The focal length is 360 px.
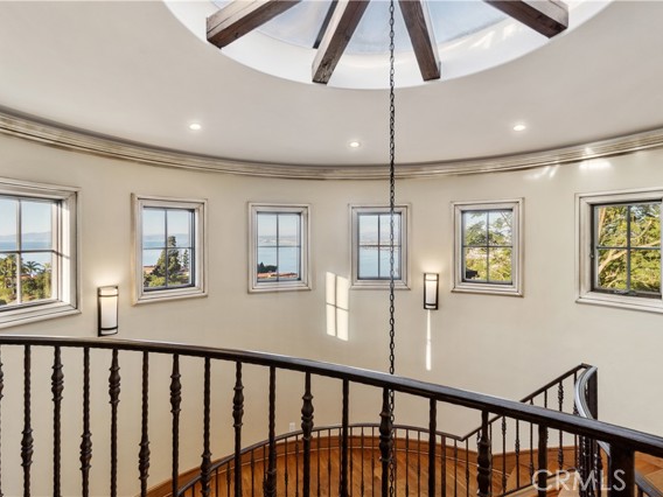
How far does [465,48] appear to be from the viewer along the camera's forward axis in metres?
2.10

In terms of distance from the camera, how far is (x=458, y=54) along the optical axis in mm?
2121

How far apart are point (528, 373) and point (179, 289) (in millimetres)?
3884

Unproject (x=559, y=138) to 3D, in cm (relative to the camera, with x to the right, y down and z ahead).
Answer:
(208, -101, 327)

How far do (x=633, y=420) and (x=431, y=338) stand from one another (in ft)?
6.44

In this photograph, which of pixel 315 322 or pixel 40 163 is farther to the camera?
pixel 315 322

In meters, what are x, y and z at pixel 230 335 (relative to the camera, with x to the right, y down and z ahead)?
(-1.17, 1.01, 4.19)

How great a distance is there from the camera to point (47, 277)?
3.09 m

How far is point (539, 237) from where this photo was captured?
3840 mm

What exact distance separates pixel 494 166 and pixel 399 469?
360cm

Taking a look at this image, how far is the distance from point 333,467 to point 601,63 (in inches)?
175

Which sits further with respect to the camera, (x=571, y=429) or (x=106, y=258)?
(x=106, y=258)

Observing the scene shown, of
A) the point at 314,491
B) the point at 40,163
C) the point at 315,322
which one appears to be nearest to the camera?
the point at 40,163

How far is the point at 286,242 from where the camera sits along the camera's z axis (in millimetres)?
4625

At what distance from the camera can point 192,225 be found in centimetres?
407

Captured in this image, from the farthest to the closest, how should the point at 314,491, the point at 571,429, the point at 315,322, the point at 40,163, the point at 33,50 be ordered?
the point at 315,322, the point at 314,491, the point at 40,163, the point at 33,50, the point at 571,429

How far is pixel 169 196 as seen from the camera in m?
3.79

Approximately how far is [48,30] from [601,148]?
4.16 meters

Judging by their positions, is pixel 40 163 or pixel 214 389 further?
pixel 214 389

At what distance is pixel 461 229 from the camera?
435 centimetres

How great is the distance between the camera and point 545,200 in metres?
3.79

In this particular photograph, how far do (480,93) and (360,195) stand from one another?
93.0 inches

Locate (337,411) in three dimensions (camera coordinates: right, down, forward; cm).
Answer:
(8, 208, 461)
